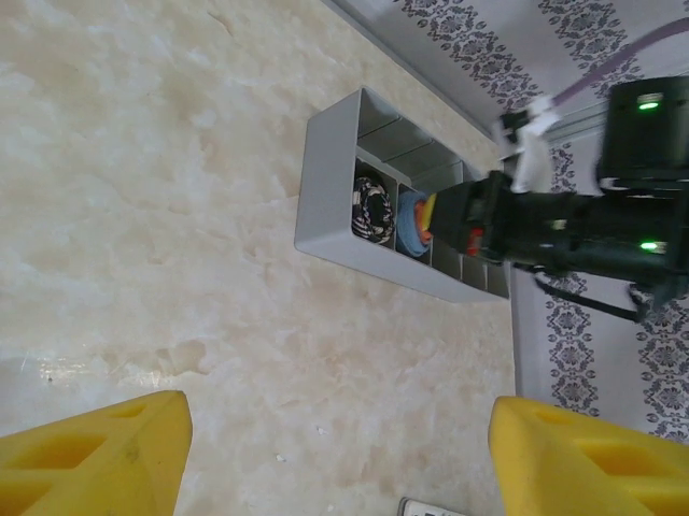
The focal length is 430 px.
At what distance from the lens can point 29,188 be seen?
0.892 feet

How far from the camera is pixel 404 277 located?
486 millimetres

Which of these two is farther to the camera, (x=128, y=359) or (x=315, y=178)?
(x=315, y=178)

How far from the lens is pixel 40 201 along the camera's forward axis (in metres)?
0.28

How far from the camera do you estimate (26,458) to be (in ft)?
0.21

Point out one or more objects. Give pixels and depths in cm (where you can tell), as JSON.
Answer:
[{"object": "blue sock", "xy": [411, 220], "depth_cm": 42.3}, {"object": "calculator", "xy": [431, 507]}]

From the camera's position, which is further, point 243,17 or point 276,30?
point 276,30

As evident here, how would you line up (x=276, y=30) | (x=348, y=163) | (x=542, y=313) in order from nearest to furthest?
(x=348, y=163), (x=276, y=30), (x=542, y=313)

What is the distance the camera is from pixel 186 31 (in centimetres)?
37.1

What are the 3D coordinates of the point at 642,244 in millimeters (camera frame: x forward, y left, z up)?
(264, -192, 11)

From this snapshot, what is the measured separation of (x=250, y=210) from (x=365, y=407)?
0.24 metres

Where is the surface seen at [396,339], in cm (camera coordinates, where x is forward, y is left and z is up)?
(51.1, -7.1, -9.3)

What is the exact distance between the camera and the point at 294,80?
0.46 metres

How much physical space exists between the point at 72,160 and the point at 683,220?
1.293 ft

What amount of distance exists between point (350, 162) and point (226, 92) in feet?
0.44

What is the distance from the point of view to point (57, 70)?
0.962 feet

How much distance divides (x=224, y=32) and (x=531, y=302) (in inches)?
26.41

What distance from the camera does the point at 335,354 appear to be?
438 millimetres
